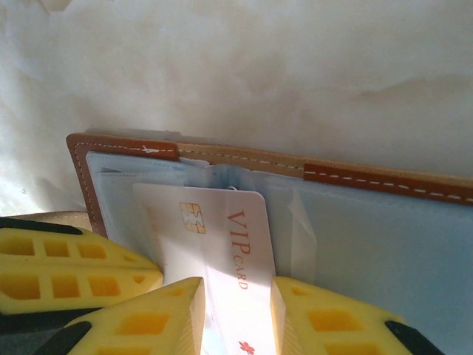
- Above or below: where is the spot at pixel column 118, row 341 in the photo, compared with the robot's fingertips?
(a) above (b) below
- (b) below
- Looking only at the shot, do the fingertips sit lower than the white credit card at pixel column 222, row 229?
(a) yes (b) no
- (a) yes
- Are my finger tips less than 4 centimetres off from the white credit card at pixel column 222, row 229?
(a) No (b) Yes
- (b) Yes
